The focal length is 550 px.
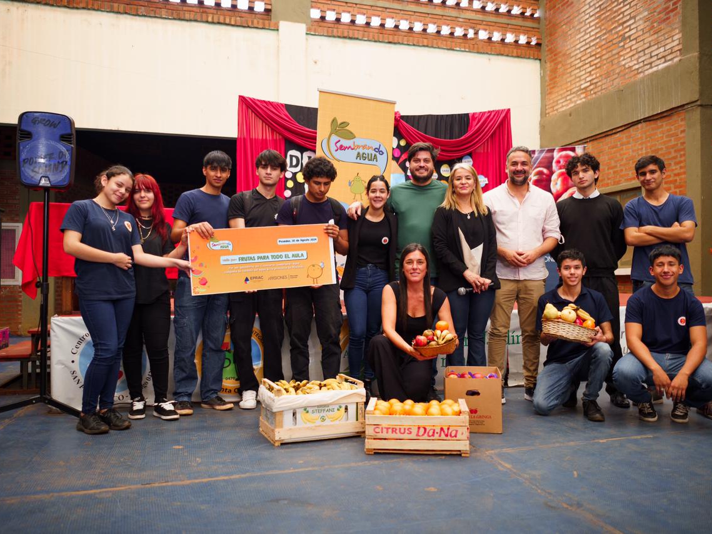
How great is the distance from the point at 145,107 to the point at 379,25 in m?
4.11

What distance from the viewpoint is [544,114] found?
1010 cm

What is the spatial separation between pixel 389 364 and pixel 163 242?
1.85 m

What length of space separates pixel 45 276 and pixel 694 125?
7785mm

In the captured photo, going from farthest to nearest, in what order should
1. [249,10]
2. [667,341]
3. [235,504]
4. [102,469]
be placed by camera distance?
[249,10]
[667,341]
[102,469]
[235,504]

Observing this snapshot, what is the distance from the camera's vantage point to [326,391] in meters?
3.38

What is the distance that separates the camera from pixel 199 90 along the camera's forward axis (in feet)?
28.3

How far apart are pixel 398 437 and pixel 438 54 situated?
8.12 m

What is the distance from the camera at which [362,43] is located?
9274 mm

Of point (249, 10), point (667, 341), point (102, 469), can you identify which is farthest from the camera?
point (249, 10)

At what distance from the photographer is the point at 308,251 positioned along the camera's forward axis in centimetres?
406

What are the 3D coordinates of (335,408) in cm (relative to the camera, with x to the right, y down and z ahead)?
(-13, 87, 338)

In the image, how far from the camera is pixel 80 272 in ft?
11.2

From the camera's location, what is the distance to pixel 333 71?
30.0ft

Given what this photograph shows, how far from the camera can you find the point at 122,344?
3.62 m

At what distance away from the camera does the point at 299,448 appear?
3213mm

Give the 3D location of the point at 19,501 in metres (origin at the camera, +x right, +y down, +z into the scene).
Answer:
(-1.47, 1.03, 2.43)

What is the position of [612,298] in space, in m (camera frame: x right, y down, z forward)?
(1.96, 0.24, 4.12)

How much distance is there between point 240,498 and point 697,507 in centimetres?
198

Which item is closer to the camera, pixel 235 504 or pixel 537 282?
pixel 235 504

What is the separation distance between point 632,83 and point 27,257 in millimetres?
8232

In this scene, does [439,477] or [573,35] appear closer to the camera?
[439,477]

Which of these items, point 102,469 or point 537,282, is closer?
point 102,469
